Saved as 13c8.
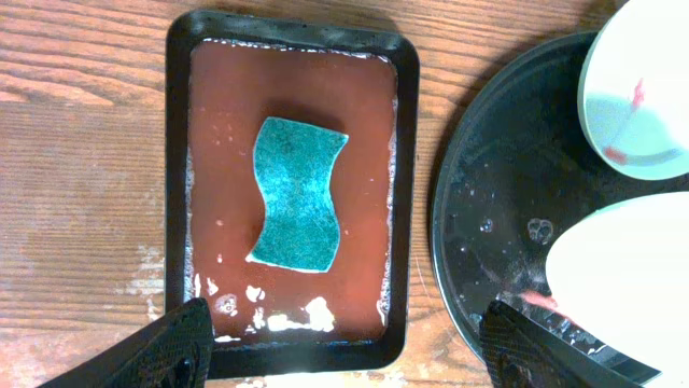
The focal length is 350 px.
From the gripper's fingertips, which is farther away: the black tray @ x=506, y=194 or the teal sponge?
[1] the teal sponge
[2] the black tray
[2] the black tray
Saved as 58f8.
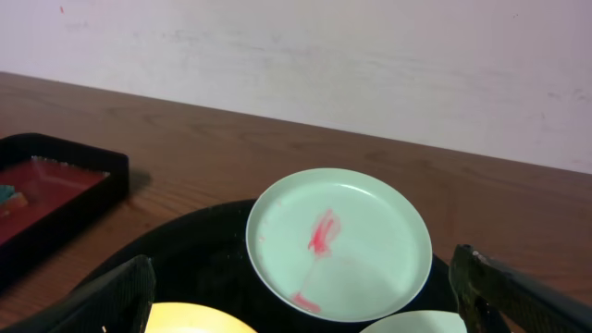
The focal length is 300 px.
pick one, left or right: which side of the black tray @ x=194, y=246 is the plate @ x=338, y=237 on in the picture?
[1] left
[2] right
[2] right
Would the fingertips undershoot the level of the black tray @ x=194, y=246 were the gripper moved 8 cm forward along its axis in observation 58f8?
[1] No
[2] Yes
[2] Yes
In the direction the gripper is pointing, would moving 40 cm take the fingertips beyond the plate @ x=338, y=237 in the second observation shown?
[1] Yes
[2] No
[1] Yes
